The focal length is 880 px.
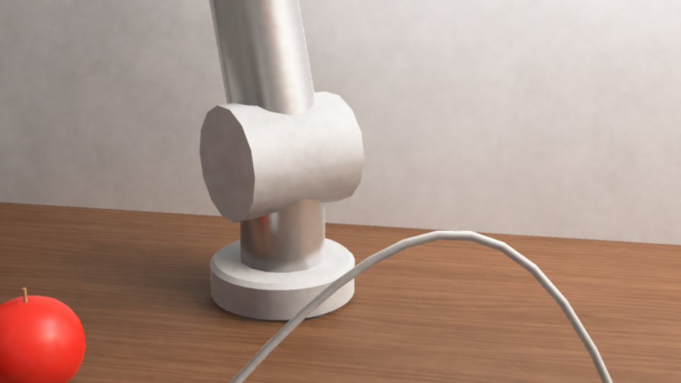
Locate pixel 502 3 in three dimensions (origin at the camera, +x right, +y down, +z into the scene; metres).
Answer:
(0.161, -0.187, 0.872)

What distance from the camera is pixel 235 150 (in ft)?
2.316

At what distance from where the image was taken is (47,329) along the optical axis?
1.948 feet

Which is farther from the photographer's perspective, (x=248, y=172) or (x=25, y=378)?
(x=248, y=172)

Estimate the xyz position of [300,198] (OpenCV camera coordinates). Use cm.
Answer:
(-3.3, 0.6, 72.9)

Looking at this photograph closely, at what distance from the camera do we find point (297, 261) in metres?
0.747

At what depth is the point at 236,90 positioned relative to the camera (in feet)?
2.376

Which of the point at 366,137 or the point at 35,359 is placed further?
the point at 366,137

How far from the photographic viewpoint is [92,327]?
28.54 inches

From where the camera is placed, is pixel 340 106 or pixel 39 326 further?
pixel 340 106

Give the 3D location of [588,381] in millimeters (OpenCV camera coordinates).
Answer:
(182, 139, 644)

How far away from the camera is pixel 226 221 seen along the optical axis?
3.203 feet

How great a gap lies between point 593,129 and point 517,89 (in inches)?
3.44

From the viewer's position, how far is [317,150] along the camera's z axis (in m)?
0.718

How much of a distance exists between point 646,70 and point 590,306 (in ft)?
0.840

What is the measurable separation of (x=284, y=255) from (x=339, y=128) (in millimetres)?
117

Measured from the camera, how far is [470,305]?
768 mm

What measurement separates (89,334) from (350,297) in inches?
8.69

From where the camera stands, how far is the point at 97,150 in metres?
0.996

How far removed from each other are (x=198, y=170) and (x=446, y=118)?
0.282 meters

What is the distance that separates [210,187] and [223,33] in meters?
0.132

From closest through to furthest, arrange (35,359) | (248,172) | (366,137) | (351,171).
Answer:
1. (35,359)
2. (248,172)
3. (351,171)
4. (366,137)

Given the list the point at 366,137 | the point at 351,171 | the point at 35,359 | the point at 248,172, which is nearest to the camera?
the point at 35,359
